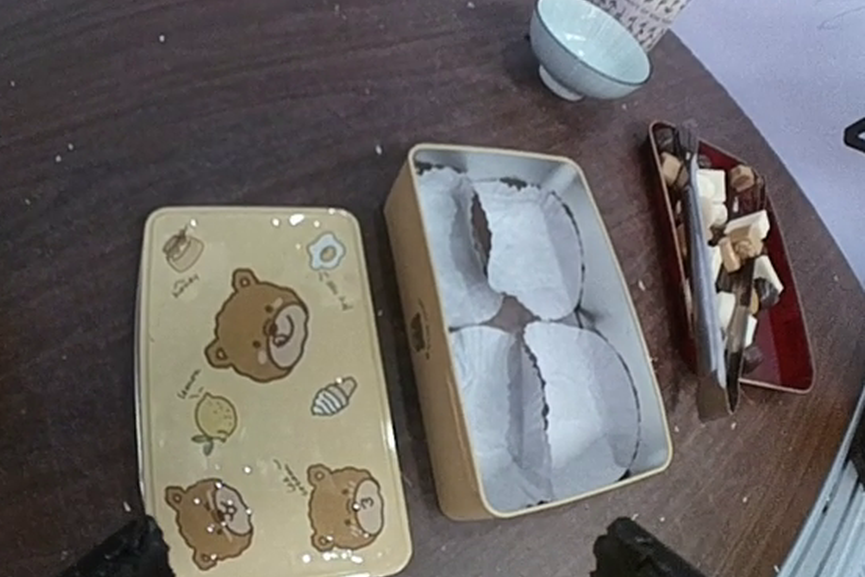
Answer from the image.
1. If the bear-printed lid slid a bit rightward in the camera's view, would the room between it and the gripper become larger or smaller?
smaller
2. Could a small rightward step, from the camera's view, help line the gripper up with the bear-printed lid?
no
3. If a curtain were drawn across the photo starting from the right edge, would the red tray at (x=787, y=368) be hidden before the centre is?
yes
